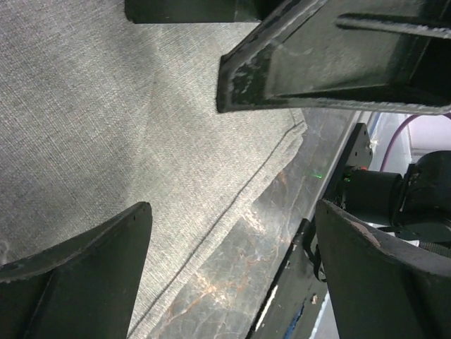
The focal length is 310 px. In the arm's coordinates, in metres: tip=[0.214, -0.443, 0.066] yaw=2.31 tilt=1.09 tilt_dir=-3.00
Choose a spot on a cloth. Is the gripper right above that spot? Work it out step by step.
Cloth: pixel (82, 131)
Spot straight below the gripper: (167, 197)
Gap right in the picture ≈ -0.049 m
Gap up in the picture ≈ 0.038 m
Picture right, in the arm's axes = (cos(yaw), sin(yaw)) = (cos(2.31), sin(2.31)) = (-0.674, 0.739)
Picture up, in the arm's axes = (-sin(yaw), cos(yaw)) = (-0.739, -0.674)
Move = gap right × picture right + gap up × picture up = -0.049 × (-0.674, 0.739) + 0.038 × (-0.739, -0.674) = (0.005, -0.062) m
Target = tip + move = (0.214, -0.443) + (0.005, -0.062) = (0.219, -0.505) m
Distance to move = √(0.005² + (-0.062)²) = 0.062 m
Lined up (within 0.02 m)? 0.062 ≥ 0.02, so no
